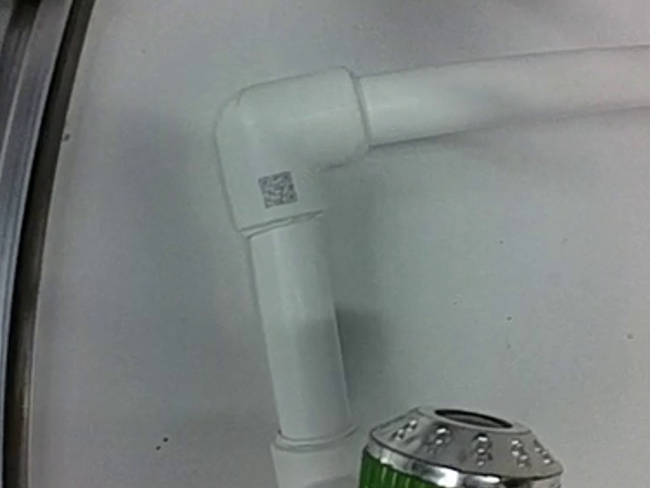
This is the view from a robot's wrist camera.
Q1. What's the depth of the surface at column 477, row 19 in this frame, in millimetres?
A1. 287 millimetres

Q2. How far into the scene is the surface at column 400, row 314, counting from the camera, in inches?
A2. 9.7 inches

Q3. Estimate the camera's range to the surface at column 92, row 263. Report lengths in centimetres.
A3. 18.5 centimetres

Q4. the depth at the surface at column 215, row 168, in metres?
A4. 0.209 metres

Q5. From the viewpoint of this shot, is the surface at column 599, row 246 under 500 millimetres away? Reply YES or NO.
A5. YES

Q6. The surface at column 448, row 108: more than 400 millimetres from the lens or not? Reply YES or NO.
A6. NO

